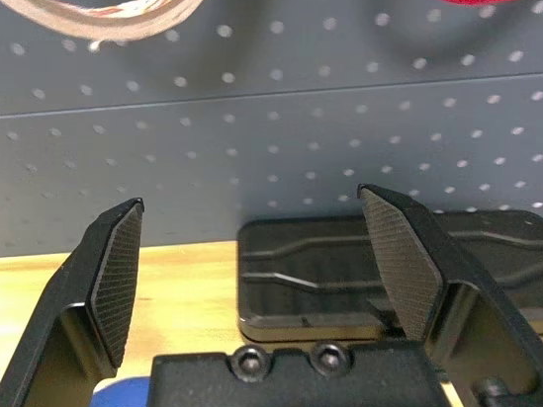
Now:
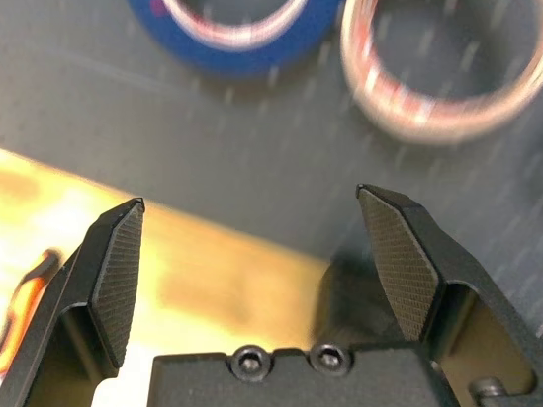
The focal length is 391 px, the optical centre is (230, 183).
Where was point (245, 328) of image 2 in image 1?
[161, 337]
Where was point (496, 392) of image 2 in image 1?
on the gripper
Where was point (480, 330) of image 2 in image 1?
on the gripper
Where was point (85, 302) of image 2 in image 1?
on the gripper
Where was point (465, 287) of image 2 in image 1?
on the gripper
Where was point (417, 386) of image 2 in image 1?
on the gripper
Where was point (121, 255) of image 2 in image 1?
on the gripper
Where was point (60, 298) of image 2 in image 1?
on the gripper
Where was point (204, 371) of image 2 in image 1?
on the gripper
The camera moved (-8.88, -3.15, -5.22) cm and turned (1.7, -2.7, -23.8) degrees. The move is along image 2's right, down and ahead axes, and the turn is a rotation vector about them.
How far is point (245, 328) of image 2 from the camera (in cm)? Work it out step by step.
Match in image 1: (161, 337)
Lens distortion: small
Without the rotation = (161, 337) rotated by (-1.7, 2.7, 23.8) degrees = (120, 311)
Parallax in x = 120 - 245 = -125 px
Pixels from centre = 120 - 230 = -110 px
Depth = (focal length * move right - pixels from centre * move ahead) / parallax = (391 * (-8.88) - (-110) * (-5.22)) / (-125) = (-3472.08 - 574.2) / (-125) = -4046.28 / (-125) = 32.4 cm
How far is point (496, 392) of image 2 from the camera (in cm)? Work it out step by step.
Match in image 1: it moves with the camera, so can't triangulate
Estimated depth ≈ 6.3 cm
